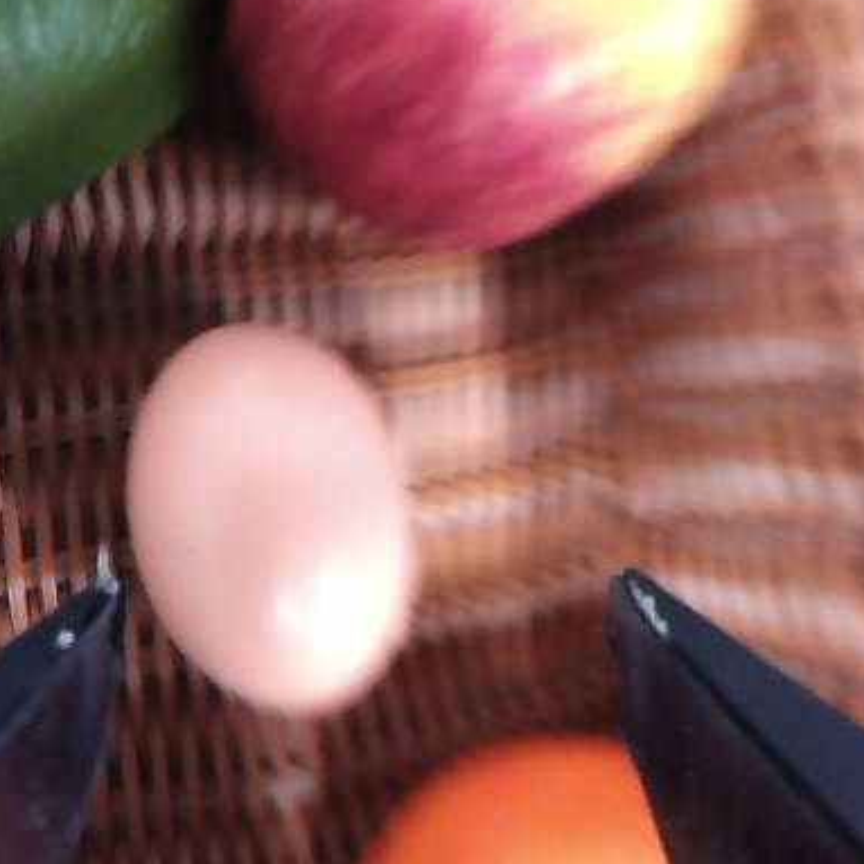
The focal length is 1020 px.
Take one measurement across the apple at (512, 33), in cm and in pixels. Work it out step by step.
Physical size: about 7.1 cm
Edge pixels: (228, 33), (745, 33)
Size in pixels = 745 - 228 = 517 px
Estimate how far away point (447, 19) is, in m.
0.121
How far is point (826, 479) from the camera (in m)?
0.157
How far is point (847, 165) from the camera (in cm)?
14.9
